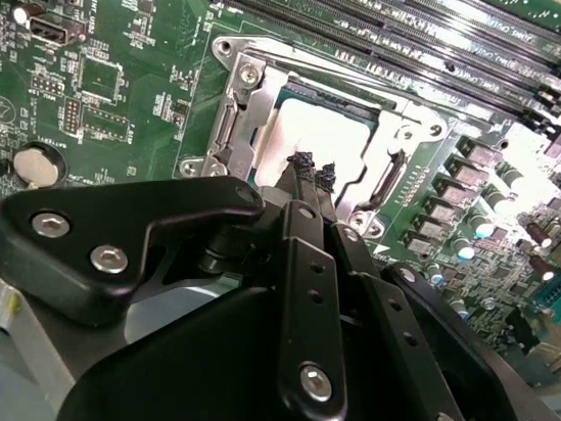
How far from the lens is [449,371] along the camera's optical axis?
10.0cm

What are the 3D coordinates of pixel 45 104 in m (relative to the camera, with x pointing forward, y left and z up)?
(0.171, 0.101, 0.046)

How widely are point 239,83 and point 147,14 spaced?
0.04 meters

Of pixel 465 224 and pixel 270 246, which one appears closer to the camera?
pixel 270 246

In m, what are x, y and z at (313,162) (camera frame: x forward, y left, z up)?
(0.167, -0.013, 0.019)

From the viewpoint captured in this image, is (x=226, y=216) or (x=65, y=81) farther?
(x=65, y=81)

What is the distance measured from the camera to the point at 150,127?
176mm

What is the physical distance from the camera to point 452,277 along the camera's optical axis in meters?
0.21

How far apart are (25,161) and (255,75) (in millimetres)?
112

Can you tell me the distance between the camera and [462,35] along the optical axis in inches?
5.96

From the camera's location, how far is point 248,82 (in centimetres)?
15.9

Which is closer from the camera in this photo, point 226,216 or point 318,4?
point 226,216

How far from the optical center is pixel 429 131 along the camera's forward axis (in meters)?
0.17

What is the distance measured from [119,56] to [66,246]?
0.386 feet

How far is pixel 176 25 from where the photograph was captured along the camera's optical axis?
0.505 feet

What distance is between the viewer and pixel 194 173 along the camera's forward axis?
0.19 metres

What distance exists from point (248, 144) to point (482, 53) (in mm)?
97

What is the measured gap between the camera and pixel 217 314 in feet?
0.25

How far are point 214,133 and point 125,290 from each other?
11.3cm

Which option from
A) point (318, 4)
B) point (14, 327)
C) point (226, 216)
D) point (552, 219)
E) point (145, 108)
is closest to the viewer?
point (14, 327)

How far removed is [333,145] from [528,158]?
3.49 inches

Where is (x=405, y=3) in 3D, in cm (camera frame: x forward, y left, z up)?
(14.6, -4.5, 7.4)

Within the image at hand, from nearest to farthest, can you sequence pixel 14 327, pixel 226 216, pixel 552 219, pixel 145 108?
1. pixel 14 327
2. pixel 226 216
3. pixel 145 108
4. pixel 552 219
